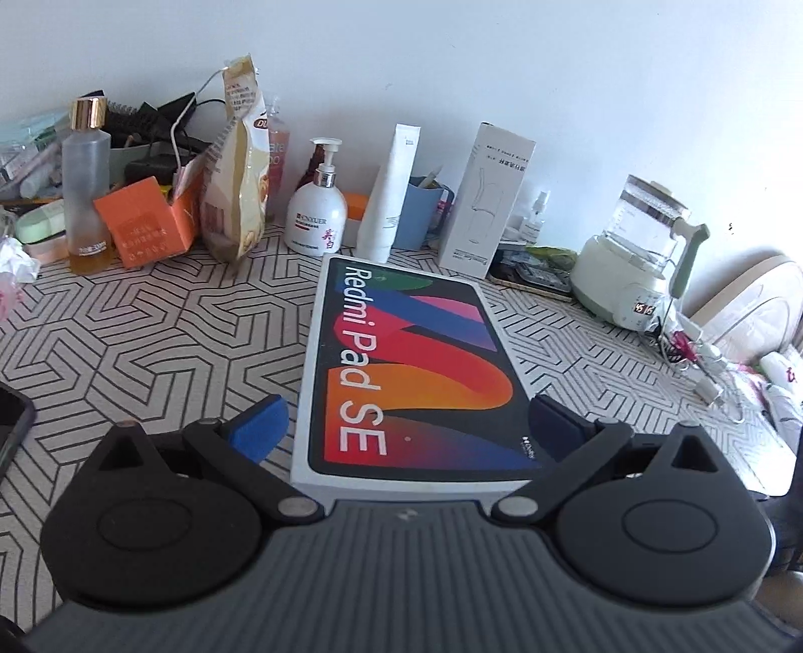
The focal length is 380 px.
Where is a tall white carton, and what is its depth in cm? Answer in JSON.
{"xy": [484, 200], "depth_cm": 47.8}
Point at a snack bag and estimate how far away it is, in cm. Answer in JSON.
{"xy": [236, 175], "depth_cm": 31.1}
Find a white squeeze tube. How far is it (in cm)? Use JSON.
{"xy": [391, 196], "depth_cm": 43.2}
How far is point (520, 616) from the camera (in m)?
0.035
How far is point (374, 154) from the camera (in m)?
0.520
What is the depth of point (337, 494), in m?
0.171
